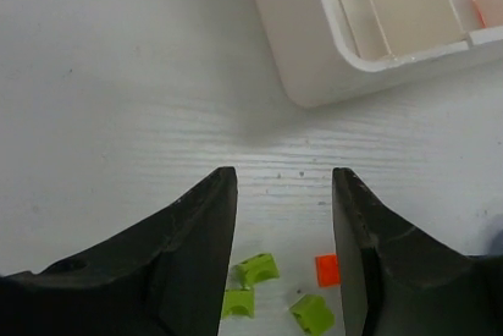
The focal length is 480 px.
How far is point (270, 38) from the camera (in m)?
0.27
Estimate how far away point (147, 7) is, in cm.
25.9
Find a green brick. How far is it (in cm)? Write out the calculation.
Position in the image: (313, 315)
Edge pixels: (301, 296), (325, 332)
Size in pixels = √((325 − 301)² + (332 − 296)²) = 43 px
True size ≈ 2.2 cm
Depth = focal length × true size ÷ size in pixels = 480 × 2.2 ÷ 43 = 24.6 cm
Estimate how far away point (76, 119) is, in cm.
23.3
